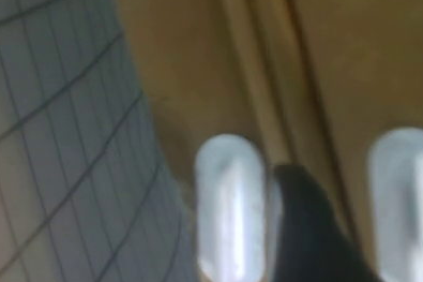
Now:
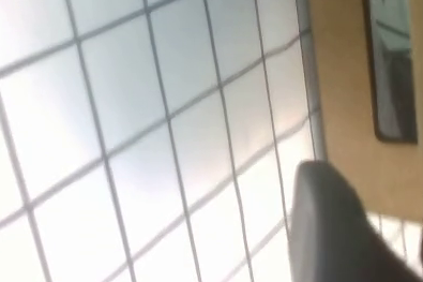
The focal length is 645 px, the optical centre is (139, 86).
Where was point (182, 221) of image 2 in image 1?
out of view
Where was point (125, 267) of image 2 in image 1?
out of view
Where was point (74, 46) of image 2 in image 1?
out of view
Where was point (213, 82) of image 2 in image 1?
out of view
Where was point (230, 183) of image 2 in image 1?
out of view
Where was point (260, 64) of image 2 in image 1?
out of view
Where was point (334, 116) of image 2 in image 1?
out of view
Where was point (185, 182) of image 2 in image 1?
out of view
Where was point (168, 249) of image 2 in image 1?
out of view
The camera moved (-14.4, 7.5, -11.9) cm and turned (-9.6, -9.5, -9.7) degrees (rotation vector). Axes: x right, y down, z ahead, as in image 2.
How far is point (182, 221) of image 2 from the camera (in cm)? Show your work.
In image 1: out of view, so can't triangulate
Estimated depth ≈ 29.3 cm
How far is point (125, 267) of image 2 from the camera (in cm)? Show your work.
In image 1: out of view, so can't triangulate
Estimated depth ≈ 26.7 cm
